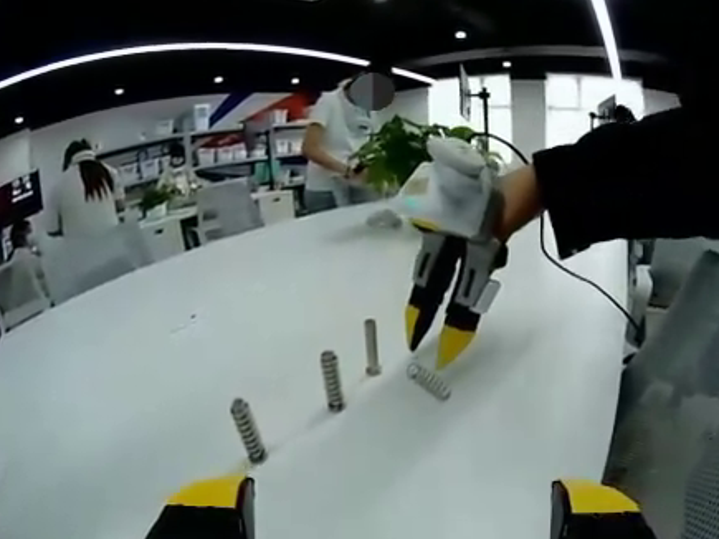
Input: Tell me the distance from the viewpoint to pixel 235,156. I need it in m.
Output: 4.977 meters
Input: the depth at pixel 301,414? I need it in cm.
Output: 30.0 centimeters
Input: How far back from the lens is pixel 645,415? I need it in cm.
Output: 21.1 centimeters
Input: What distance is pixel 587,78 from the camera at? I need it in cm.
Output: 366.2 centimeters
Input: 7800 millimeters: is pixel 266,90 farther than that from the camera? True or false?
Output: false
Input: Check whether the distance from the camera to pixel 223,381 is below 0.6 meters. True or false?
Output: true
